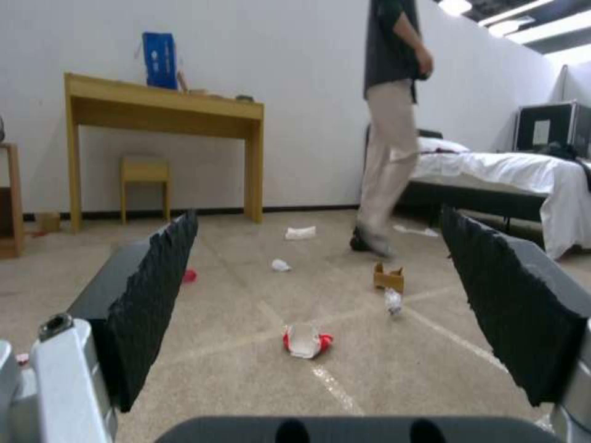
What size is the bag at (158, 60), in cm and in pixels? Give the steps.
Physical span ≈ 20.6 cm
Opposite edges: (145, 61), (175, 60)
Apparent span = sqrt((175 - 145)^2 + (61 - 60)^2) = 30 px
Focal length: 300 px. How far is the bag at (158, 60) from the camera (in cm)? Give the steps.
Depth = focal length * physical span / apparent span = 300 * 20.6 / 30 = 206.0 cm
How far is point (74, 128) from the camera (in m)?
2.085
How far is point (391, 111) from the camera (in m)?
1.743
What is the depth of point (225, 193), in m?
2.923
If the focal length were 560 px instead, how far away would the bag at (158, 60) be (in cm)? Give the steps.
Depth = focal length * physical span / apparent span = 560 * 20.6 / 30 = 384.5 cm
